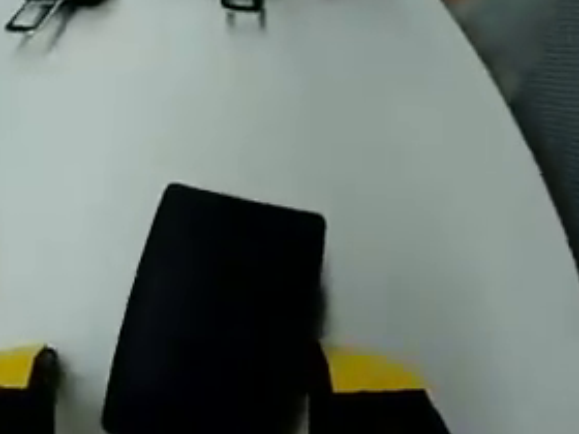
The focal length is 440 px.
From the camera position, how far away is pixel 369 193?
6.85 inches

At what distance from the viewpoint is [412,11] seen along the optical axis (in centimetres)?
25.3

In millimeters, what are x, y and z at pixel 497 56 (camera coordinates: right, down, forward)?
(141, -94, 250)

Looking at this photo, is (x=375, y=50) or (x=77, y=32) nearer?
(x=77, y=32)

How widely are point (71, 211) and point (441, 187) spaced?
0.150 m

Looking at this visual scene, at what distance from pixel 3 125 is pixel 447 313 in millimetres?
197

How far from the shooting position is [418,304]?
0.154m

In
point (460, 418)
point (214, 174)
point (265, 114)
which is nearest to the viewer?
point (460, 418)

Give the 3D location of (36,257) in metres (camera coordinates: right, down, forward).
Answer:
(-0.086, 0.017, 0.133)

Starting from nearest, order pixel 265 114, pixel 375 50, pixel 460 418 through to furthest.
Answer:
pixel 460 418 < pixel 265 114 < pixel 375 50

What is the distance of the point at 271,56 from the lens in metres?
0.204

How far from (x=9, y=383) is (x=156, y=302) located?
4.3 cm

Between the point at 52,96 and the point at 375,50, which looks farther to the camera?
the point at 375,50

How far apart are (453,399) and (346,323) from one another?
51 mm

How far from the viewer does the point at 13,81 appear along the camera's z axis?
168 millimetres

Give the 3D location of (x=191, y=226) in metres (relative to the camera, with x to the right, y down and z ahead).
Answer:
(-0.027, 0.003, 0.118)

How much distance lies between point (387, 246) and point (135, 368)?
3.96 inches

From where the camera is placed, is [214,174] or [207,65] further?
[207,65]

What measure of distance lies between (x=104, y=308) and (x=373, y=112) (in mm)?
142

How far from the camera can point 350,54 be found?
0.709 ft

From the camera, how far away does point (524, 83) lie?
235 mm

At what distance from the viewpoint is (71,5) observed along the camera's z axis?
0.202 m

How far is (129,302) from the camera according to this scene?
0.360ft
